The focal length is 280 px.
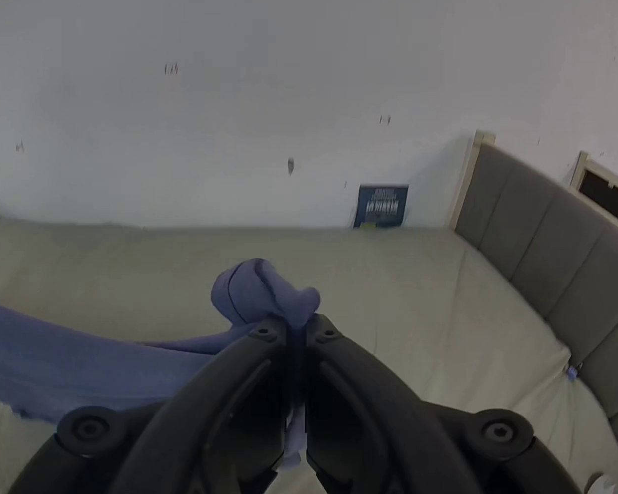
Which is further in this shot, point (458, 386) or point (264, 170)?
point (264, 170)

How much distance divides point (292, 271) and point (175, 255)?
304 millimetres

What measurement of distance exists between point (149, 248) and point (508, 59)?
1.27 metres

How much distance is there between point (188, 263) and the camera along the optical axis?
664 mm

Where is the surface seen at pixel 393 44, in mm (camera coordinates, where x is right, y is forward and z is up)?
(240, 609, 538)

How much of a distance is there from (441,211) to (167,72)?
996 millimetres

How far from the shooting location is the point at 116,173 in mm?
706

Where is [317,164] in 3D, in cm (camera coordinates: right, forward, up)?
(2.7, 79.4, 23.7)

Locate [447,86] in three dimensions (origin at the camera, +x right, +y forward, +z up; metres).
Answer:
(0.429, 0.696, 0.467)

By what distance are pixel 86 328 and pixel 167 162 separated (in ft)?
1.63

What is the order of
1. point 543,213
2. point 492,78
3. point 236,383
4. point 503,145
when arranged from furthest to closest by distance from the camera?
point 503,145
point 492,78
point 543,213
point 236,383

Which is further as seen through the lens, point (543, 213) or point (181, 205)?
point (181, 205)

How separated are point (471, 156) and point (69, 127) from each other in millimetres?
1271

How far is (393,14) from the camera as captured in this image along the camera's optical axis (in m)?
0.56

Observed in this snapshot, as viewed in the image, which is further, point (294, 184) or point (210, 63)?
point (294, 184)

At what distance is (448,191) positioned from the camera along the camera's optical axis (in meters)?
0.92

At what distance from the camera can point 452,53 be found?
0.63 metres

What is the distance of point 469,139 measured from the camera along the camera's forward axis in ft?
2.66

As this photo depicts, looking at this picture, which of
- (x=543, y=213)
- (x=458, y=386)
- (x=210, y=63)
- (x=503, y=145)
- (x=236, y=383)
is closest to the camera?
(x=236, y=383)

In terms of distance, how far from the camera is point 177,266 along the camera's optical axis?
0.65m

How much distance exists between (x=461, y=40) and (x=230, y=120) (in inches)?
28.94

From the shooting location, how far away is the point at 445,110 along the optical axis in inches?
29.23

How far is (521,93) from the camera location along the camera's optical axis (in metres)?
0.73
